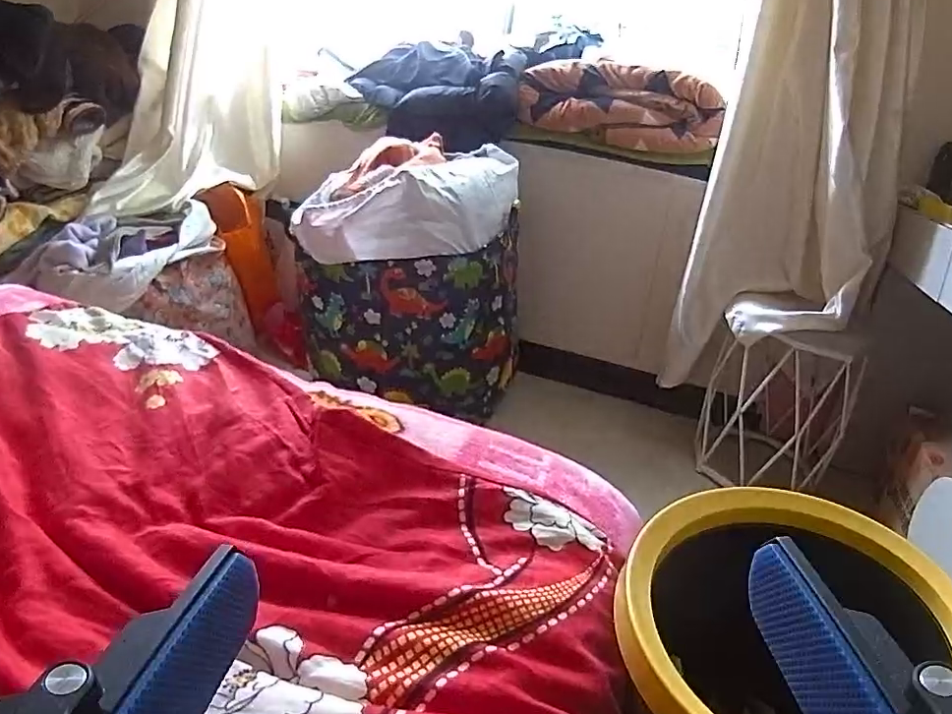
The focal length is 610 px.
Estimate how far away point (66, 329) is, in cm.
52.8
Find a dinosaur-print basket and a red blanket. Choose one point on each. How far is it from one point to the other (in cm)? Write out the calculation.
Dinosaur-print basket: pixel (428, 328), depth ≈ 128.1 cm
Red blanket: pixel (7, 533), depth ≈ 26.0 cm
Difference in the image plane ≈ 25.6 cm
Depth difference = 128.1 − 26.0 = 102.1 cm
Total distance = √(difference in the image plane² + depth difference²) = √(25.6² + 102.1²) = 105.3 cm
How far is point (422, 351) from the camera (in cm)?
131.2
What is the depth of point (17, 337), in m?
0.484
